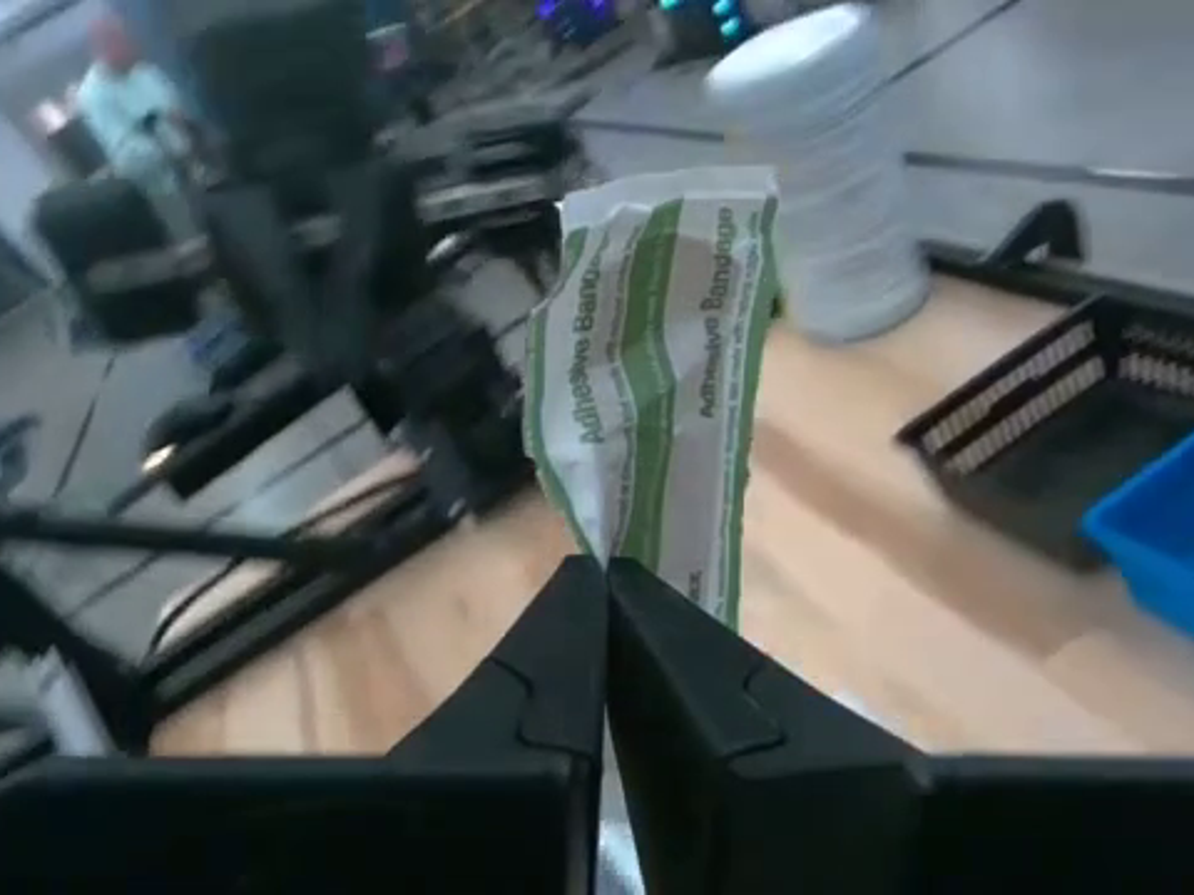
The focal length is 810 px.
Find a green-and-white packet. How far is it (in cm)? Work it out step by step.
Position in the image: (650, 324)
Edges: (527, 370), (755, 397)
Span in pixels = sqrt((755 - 527)^2 + (397 - 370)^2) = 230 px
Actual span ≈ 3.4 cm
Distance = focal length * actual span / span in pixels = 810 * 3.4 / 230 = 12.0 cm
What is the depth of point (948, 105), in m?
2.981
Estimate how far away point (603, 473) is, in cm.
11.3
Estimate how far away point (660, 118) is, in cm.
377.9
